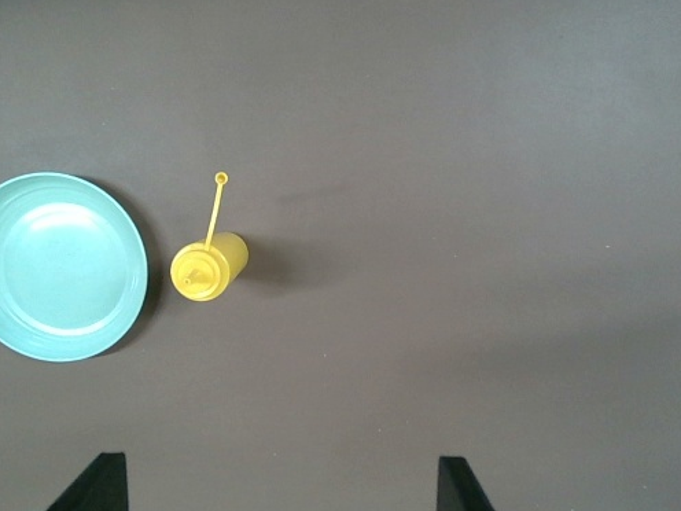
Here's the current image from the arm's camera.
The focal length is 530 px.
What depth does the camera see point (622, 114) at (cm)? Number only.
55.9

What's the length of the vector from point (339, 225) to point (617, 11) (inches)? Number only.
13.8

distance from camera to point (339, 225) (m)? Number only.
0.565

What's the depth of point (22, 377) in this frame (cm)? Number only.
57.7

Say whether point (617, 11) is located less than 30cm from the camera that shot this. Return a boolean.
False

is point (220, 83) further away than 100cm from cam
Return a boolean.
False

